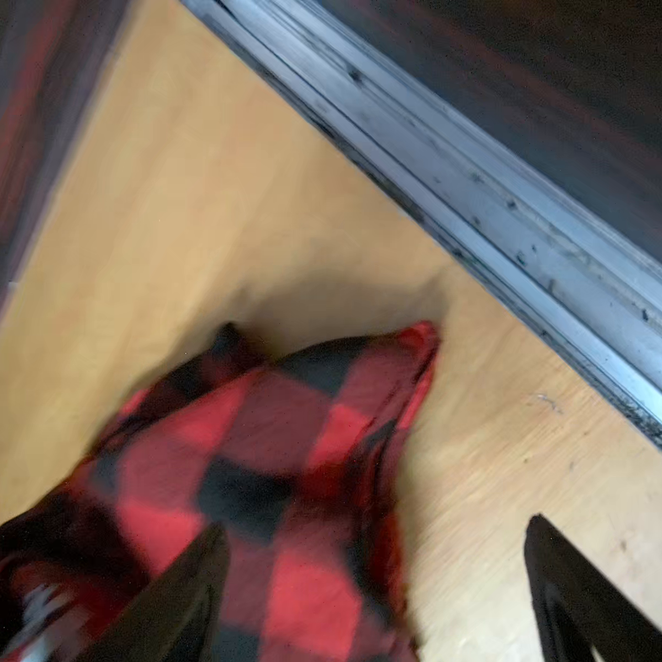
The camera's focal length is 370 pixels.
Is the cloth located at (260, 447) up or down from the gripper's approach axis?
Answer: Move down.
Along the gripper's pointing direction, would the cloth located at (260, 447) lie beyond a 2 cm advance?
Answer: Yes
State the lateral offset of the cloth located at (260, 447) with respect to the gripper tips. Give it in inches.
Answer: Around 1.7 in left.
